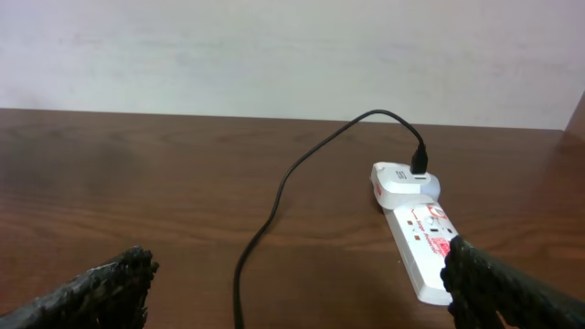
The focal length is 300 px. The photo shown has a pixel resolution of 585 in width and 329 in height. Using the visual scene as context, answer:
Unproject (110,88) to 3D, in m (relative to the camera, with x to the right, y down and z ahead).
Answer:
(-0.363, -0.152, 0.595)

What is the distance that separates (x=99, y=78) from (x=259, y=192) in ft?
1.44

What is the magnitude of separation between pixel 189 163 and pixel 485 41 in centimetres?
56.7

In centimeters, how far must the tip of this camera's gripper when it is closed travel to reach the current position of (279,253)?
22.4

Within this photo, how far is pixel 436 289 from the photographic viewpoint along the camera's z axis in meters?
0.26

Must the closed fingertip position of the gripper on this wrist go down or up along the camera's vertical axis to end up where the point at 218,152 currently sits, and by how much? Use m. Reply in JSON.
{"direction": "up", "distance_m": 0.053}

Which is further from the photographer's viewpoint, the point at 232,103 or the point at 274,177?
the point at 232,103

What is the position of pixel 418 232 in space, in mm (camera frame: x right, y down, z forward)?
(134, 72, 308)

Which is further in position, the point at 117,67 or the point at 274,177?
the point at 117,67

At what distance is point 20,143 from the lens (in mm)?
498

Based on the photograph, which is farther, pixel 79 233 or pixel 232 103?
pixel 232 103

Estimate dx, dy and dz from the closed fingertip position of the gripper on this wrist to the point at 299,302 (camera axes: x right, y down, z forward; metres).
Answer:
(0.009, 0.089, 0.168)

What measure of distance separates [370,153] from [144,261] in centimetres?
45.2

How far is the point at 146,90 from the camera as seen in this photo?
59.6cm

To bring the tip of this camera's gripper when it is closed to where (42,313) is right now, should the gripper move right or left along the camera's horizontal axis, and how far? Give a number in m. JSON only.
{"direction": "left", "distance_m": 0.049}

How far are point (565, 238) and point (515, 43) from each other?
0.38 meters

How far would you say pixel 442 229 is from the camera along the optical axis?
310 millimetres

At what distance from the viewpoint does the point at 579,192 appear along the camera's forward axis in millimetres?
425

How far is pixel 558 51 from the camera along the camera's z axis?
54.6cm

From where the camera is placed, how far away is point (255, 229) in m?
0.34

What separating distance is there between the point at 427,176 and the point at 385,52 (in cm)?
30.9

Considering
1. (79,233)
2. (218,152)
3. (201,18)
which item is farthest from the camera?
(201,18)

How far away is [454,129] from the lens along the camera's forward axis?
60.4 cm

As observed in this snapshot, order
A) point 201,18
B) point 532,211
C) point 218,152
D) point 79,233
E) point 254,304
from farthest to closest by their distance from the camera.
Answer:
point 201,18 > point 218,152 > point 532,211 > point 79,233 > point 254,304

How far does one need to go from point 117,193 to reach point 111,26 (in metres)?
0.34

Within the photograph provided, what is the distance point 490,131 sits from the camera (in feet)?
1.97

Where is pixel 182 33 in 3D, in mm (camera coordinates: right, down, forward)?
(-197, -238, 541)
